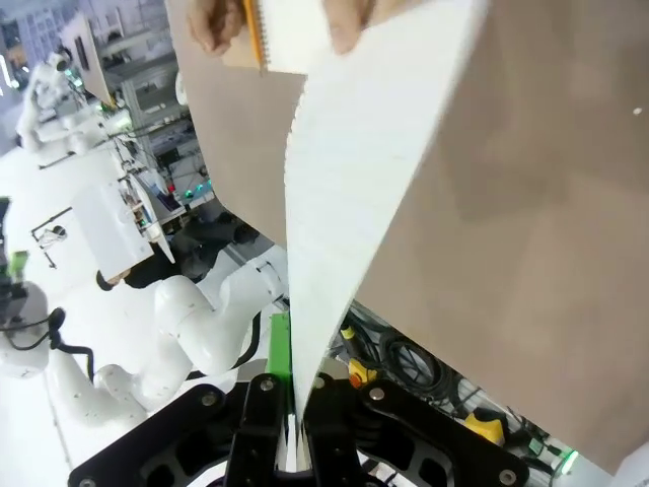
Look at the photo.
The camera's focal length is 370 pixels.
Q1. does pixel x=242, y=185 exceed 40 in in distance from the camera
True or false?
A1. False.

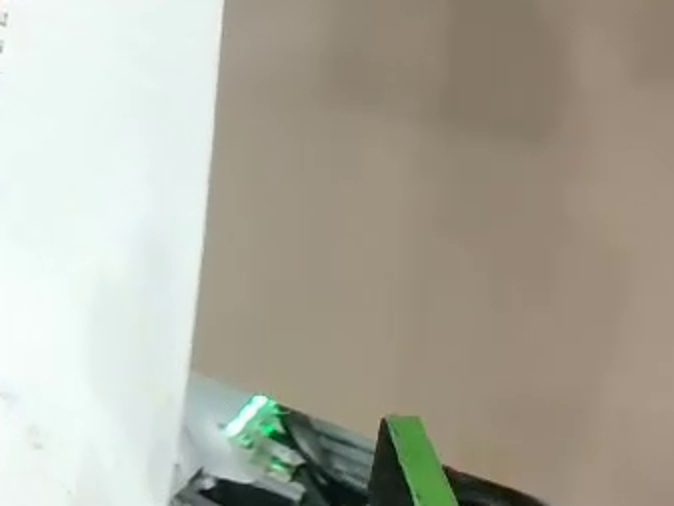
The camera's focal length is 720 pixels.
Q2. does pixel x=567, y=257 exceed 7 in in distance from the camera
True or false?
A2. True.

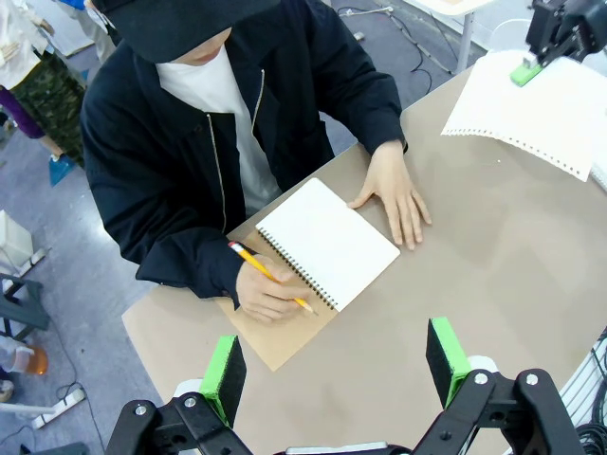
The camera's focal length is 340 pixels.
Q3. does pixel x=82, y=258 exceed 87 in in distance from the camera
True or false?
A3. False.

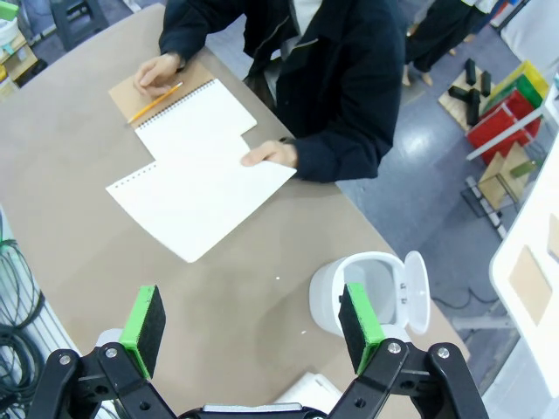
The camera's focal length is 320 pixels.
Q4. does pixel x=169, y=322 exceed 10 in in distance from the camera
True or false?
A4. True.

